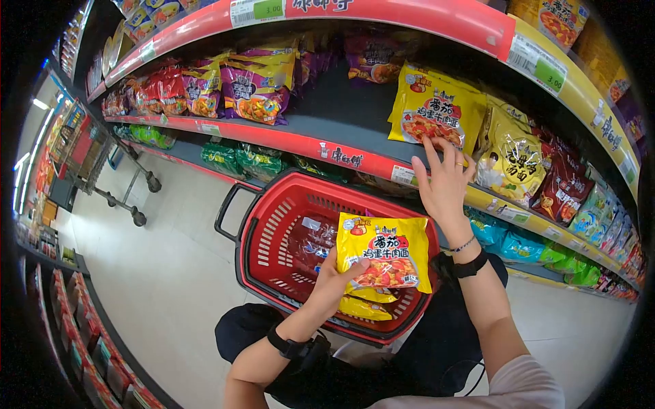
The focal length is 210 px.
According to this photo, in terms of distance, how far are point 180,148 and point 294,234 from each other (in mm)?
774

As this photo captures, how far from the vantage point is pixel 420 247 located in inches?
14.30

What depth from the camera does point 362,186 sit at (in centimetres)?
58.3

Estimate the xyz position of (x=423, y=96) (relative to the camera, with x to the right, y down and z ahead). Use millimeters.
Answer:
(157, -192, 313)

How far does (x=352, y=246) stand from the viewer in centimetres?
35.7

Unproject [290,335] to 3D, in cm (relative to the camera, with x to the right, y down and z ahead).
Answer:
(-6.8, 20.4, 27.6)

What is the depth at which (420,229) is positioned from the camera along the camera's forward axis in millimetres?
386

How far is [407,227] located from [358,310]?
23.5 cm

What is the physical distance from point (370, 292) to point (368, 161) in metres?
0.302

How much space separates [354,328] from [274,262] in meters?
0.318

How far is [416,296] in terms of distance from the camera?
1.459 ft

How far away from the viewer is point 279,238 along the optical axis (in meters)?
0.630

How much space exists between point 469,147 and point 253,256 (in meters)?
0.552

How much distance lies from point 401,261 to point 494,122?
0.297m

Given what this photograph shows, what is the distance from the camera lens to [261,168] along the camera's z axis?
595 millimetres

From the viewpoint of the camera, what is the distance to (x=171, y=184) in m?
0.768

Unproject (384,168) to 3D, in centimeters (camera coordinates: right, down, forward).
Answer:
(9.3, -6.7, 37.8)

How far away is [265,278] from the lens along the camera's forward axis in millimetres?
497
